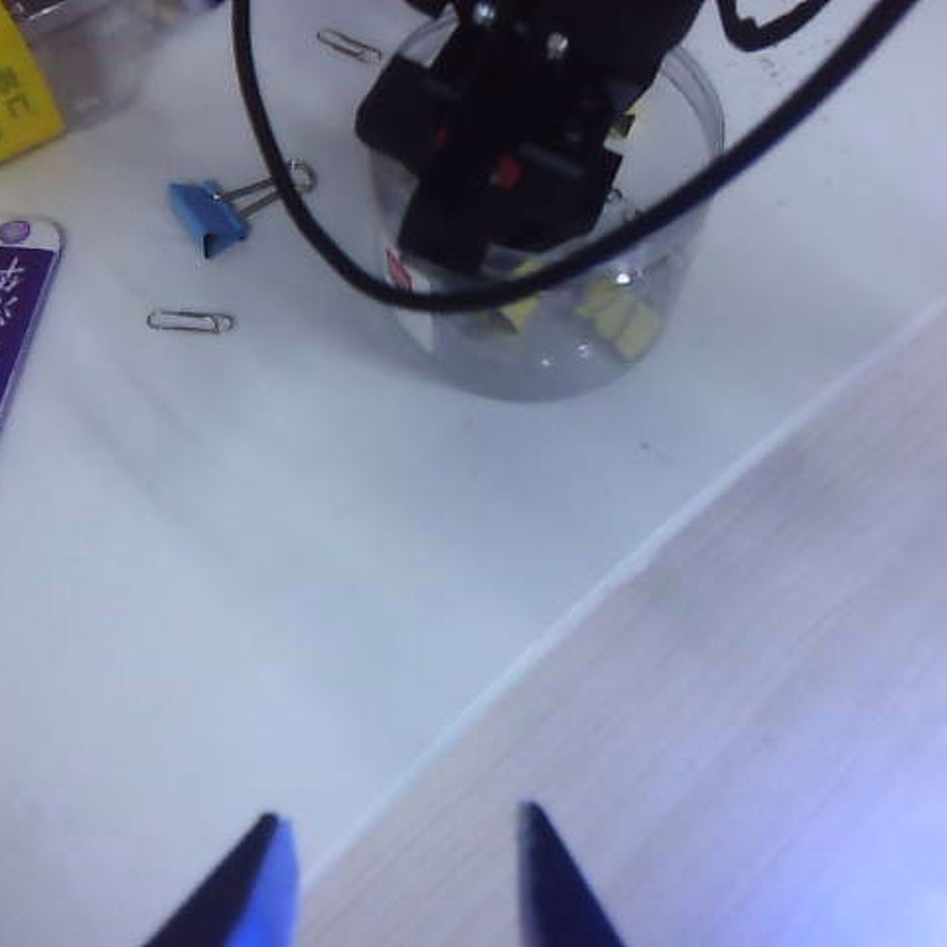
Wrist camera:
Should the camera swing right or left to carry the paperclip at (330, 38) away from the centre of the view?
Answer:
right
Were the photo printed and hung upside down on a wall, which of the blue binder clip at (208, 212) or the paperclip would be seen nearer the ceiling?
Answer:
the blue binder clip
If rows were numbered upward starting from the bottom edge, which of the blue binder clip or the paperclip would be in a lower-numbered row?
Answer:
the blue binder clip
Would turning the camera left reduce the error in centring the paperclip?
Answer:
yes
